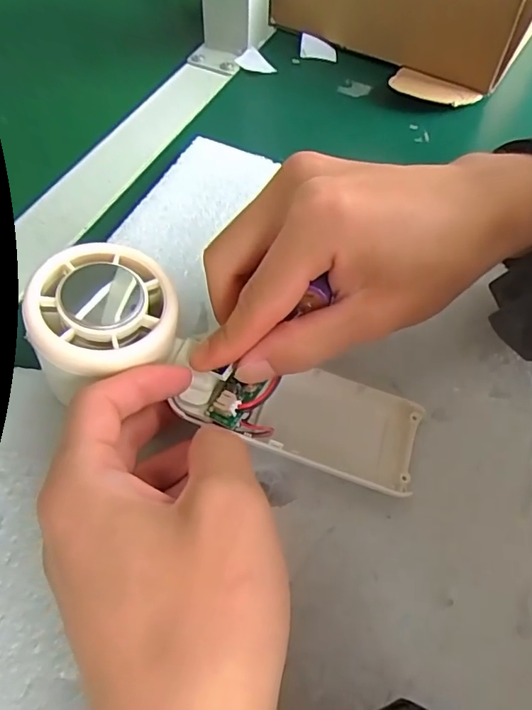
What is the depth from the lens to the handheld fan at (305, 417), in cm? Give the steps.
Edge pixels: (23, 306), (422, 417)
True size across the line of sight ≈ 17.0 cm
Size in the image = √((422 − 23)² + (417 − 306)²) = 414 px
Focal length ≈ 510 px
Depth = focal length × true size / size in the image = 510 × 17.0 / 414 = 20.9 cm
